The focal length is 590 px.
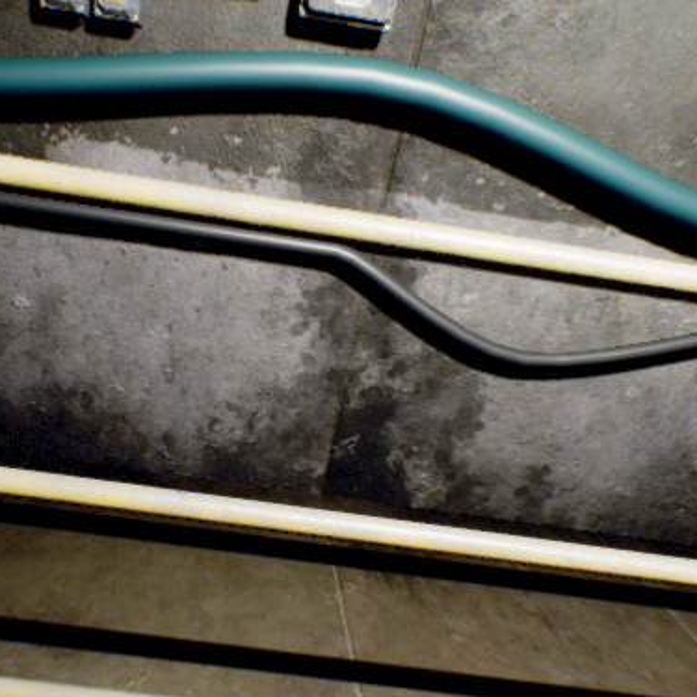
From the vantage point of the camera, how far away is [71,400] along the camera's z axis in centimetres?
231

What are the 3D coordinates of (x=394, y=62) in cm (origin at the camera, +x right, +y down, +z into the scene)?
(14, -97, 212)

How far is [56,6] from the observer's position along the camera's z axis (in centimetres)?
182

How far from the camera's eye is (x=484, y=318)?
2469mm

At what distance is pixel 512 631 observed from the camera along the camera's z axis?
2013mm

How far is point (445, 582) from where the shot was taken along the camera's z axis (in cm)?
218

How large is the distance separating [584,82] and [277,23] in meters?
1.07

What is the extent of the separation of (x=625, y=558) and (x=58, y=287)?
202 cm

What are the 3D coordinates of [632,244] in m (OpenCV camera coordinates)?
(1.04, -0.39, 2.46)

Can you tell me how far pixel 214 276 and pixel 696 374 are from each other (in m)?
2.00

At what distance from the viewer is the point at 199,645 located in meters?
1.60

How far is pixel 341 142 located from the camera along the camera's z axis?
2180mm

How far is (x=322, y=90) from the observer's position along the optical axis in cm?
200

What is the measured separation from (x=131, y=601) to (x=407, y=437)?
51.8 inches

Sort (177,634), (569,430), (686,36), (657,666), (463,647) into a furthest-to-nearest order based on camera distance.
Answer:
(569,430), (686,36), (657,666), (463,647), (177,634)

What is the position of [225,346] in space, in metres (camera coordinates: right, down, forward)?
(-0.51, -0.01, 2.34)

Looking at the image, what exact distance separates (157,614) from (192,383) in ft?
3.12

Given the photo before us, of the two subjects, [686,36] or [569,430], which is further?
[569,430]

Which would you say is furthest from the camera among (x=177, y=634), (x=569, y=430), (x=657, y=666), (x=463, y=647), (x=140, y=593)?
(x=569, y=430)

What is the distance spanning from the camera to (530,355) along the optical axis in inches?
95.9

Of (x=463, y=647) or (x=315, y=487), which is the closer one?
(x=463, y=647)

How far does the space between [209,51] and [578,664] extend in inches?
91.3
